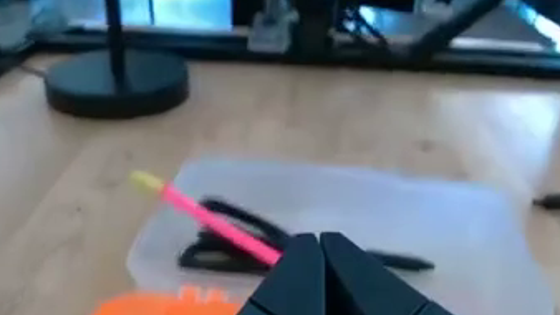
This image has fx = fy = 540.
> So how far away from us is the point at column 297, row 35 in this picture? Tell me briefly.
The camera sees the point at column 297, row 35 at a depth of 69.3 cm.
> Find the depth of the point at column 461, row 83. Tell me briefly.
The estimated depth of the point at column 461, row 83 from the camera is 66.0 cm.
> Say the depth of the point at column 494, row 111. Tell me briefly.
The camera is separated from the point at column 494, row 111 by 58.4 cm.
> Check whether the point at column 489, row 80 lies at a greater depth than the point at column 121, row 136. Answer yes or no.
Yes.
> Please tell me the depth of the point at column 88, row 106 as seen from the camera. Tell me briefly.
The distance from the camera to the point at column 88, row 106 is 52.1 cm.
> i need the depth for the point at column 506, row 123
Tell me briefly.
The z-distance from the camera to the point at column 506, row 123 is 55.7 cm.
